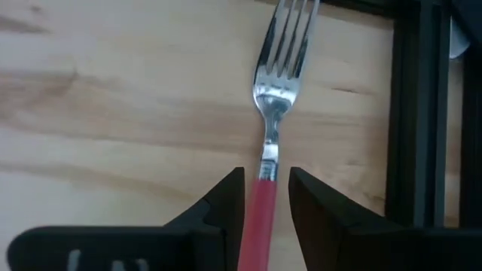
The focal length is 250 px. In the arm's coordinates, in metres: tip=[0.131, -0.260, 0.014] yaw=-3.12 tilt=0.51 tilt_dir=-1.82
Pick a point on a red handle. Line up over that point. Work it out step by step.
Red handle: pixel (260, 218)
Where the gripper would land: (257, 177)
Error right in the picture ~ 0.003 m
Error up in the picture ~ -0.021 m
Picture right, in the arm's axes = (cos(yaw), sin(yaw)) = (cos(-3.12), sin(-3.12)) = (-1.000, -0.022)
Picture up, in the arm's axes = (-sin(yaw), cos(yaw)) = (0.022, -1.000)
Move = error right * picture right + error up * picture up = 0.003 * (-1.000, -0.022) + (-0.021) * (0.022, -1.000) = (-0.003, 0.021) m
Goal = tip + move = (0.131, -0.260) + (-0.003, 0.021) = (0.128, -0.239) m
Length of the move = sqrt((-0.003)**2 + 0.021**2) = 0.021 m
Lined up to begin with (within 0.02 m)? 0.021 >= 0.02, so no
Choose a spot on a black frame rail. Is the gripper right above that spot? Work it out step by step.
Black frame rail: pixel (410, 113)
Where the gripper would land: (257, 177)
Error right in the picture ~ 0.088 m
Error up in the picture ~ 0.035 m
Picture right, in the arm's axes = (cos(yaw), sin(yaw)) = (cos(-3.12), sin(-3.12)) = (-1.000, -0.022)
Picture up, in the arm's axes = (-sin(yaw), cos(yaw)) = (0.022, -1.000)
Move = error right * picture right + error up * picture up = 0.088 * (-1.000, -0.022) + 0.035 * (0.022, -1.000) = (-0.087, -0.037) m
Goal = tip + move = (0.131, -0.260) + (-0.087, -0.037) = (0.044, -0.297) m
Length of the move = sqrt((-0.087)**2 + (-0.037)**2) = 0.095 m
Lined up (within 0.02 m)? 0.095 >= 0.02, so no
